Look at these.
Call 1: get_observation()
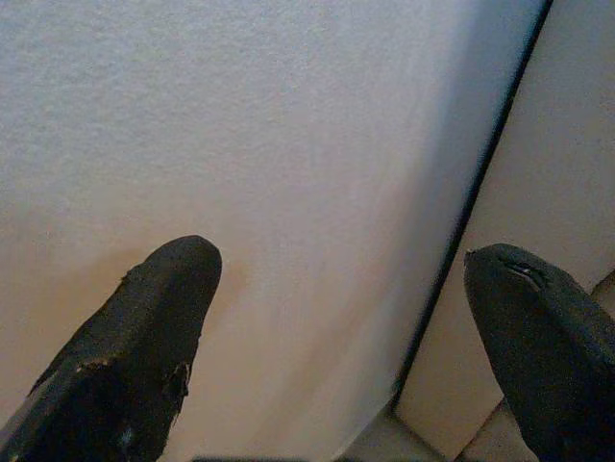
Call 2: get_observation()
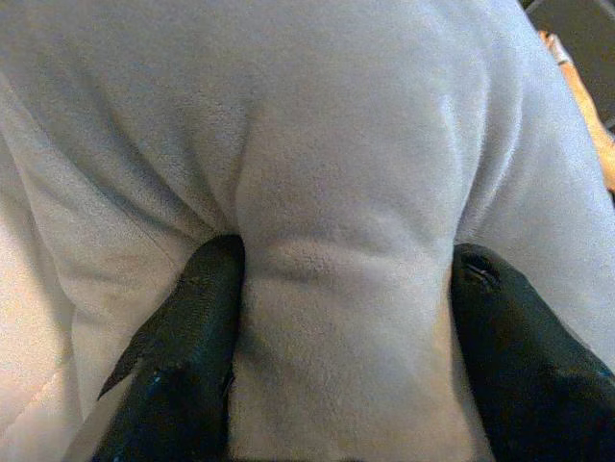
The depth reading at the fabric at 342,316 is 7.1 centimeters.
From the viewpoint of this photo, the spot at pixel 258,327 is 7.8 centimeters away.
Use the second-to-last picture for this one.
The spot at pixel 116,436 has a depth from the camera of 6.1 centimeters.
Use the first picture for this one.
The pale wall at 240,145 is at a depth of 15.5 centimeters.
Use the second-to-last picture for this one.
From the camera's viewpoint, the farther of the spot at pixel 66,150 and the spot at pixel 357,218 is the spot at pixel 357,218.
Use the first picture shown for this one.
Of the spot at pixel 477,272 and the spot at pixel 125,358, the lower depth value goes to the spot at pixel 125,358.
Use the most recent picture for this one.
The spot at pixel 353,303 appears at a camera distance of 7.2 centimeters.
